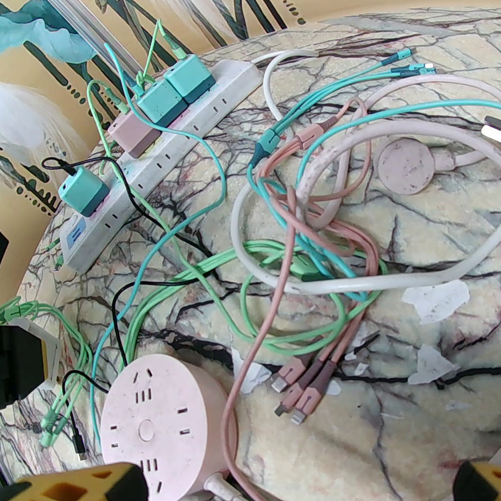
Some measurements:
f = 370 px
Determine which of the teal adapter at x=191, y=78 and the pink adapter at x=164, y=408 is closer to the gripper's fingertips and name it.
=> pink adapter
Up or down: where is the power strip in the image relative to the teal adapter at x=191, y=78?
=> down
Thinking about the pink adapter at x=164, y=408, would the power strip need to go farther away from the camera or closer to the camera to end up in the same spot?
=> closer
left or right: which way does the power strip go to reach the teal adapter at x=191, y=78?
=> right
